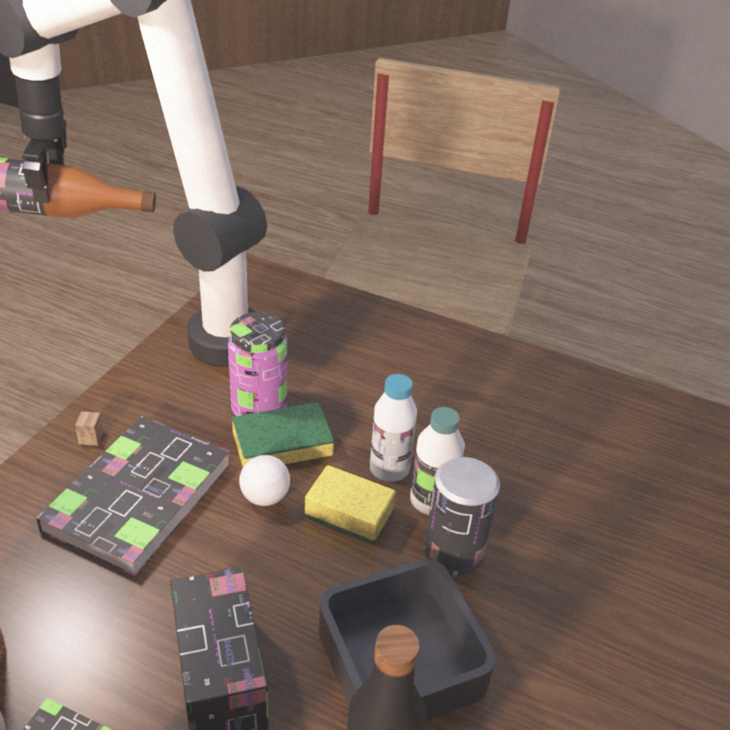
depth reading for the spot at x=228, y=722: 0.76 m.
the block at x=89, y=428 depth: 1.04 m.
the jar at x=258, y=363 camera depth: 1.03 m.
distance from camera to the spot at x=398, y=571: 0.88 m.
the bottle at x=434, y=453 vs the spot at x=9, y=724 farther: The bottle at x=434, y=453.
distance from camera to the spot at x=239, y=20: 4.04 m.
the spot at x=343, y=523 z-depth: 0.96 m.
